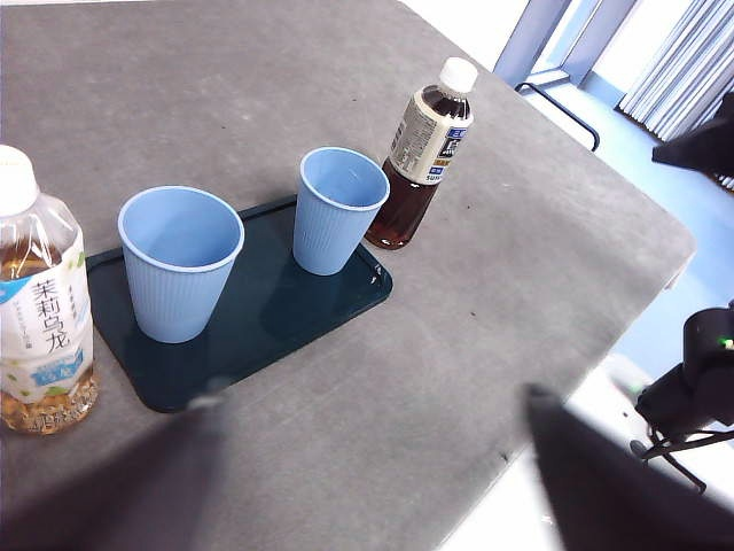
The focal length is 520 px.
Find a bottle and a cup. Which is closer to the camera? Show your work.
Bottle: at (49, 387), depth ≈ 32.5 cm
Cup: at (181, 235), depth ≈ 41.6 cm
Depths: 32.5 < 41.6
Answer: bottle
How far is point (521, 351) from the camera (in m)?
0.56
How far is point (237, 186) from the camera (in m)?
0.58
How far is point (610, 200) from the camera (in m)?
0.85
